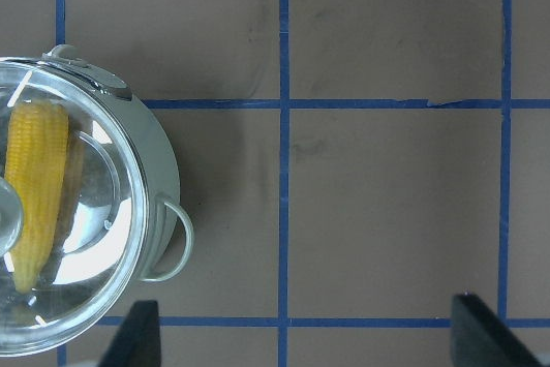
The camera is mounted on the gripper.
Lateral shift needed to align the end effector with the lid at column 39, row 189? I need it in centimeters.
20.7 to the left
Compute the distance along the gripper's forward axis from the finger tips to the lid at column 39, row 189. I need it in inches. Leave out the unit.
9.9
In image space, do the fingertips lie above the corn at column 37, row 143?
no
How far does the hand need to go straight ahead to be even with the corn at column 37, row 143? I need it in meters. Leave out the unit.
0.259
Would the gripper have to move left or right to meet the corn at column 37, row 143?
left
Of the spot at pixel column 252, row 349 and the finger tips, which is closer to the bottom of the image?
the spot at pixel column 252, row 349
